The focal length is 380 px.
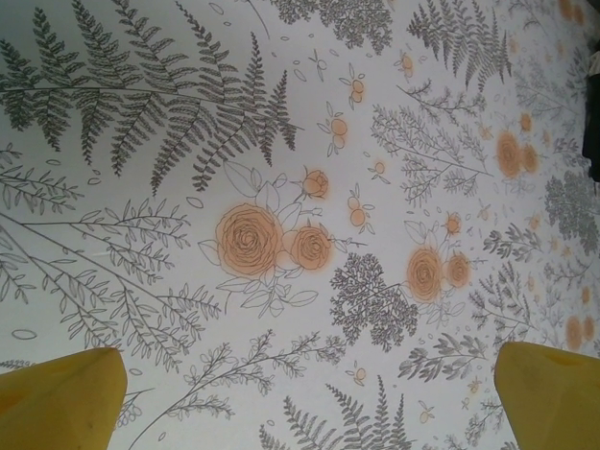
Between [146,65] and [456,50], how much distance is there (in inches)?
10.67

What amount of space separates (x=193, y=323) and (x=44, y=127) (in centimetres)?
11.0

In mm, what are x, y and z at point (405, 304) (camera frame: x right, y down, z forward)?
(76, 57, 268)

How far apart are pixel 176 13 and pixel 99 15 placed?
3.7 centimetres

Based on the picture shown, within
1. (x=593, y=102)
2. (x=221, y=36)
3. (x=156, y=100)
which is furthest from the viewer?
(x=593, y=102)

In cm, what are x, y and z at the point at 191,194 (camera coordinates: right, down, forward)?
(-5.5, -1.6, 19.1)

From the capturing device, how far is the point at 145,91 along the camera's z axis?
18.2cm

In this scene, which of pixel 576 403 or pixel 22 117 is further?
pixel 22 117

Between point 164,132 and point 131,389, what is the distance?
0.122 metres

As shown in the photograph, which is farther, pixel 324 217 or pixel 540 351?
pixel 324 217

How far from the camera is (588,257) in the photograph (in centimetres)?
44.9

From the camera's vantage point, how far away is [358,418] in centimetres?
23.8

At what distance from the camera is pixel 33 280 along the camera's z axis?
0.499 ft

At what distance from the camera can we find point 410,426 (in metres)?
0.262

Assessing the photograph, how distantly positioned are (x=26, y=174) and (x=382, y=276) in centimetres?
20.8

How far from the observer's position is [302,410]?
0.709 feet

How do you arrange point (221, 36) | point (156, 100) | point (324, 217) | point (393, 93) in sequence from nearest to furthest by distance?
point (156, 100) < point (221, 36) < point (324, 217) < point (393, 93)

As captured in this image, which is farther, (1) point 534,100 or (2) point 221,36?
(1) point 534,100

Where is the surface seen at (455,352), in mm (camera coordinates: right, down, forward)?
(124, 102, 296)

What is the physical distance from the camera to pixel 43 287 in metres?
0.154

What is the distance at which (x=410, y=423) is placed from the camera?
0.859 ft

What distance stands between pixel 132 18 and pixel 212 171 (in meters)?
0.082

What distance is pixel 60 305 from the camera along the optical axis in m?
0.157
